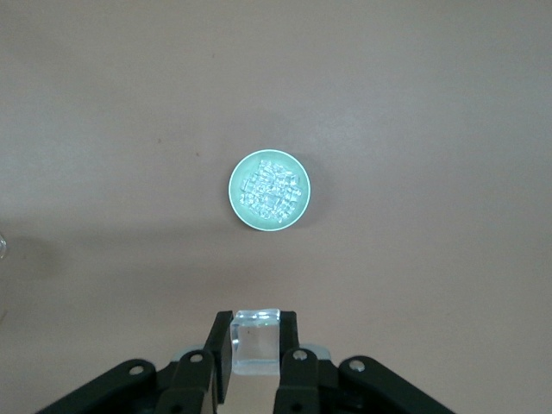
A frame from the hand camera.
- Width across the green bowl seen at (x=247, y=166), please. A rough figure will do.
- That'd be about 14 centimetres.
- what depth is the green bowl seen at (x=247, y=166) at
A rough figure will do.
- The camera is 57 centimetres from the green bowl seen at (x=247, y=166).
